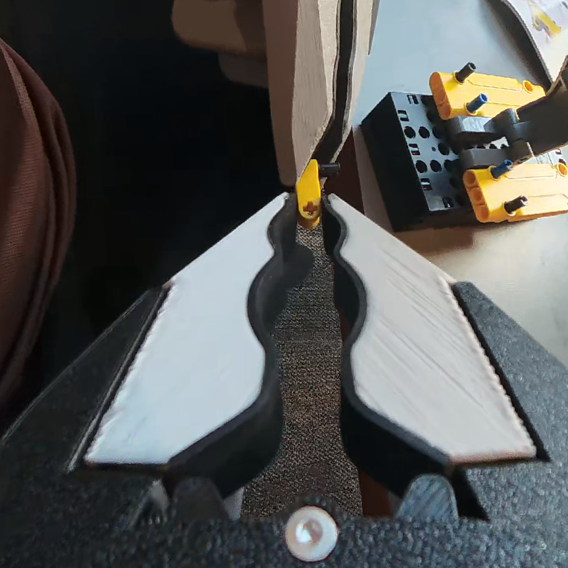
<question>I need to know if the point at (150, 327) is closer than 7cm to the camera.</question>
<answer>No.</answer>
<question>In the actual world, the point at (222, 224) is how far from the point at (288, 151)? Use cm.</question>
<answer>About 14.6cm.</answer>
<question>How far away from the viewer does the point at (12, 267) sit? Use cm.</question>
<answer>About 16.8cm.</answer>
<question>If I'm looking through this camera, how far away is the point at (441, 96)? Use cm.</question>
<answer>About 18.8cm.</answer>
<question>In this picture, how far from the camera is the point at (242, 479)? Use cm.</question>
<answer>About 7.7cm.</answer>
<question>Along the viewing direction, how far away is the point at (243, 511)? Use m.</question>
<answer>About 0.668m.</answer>
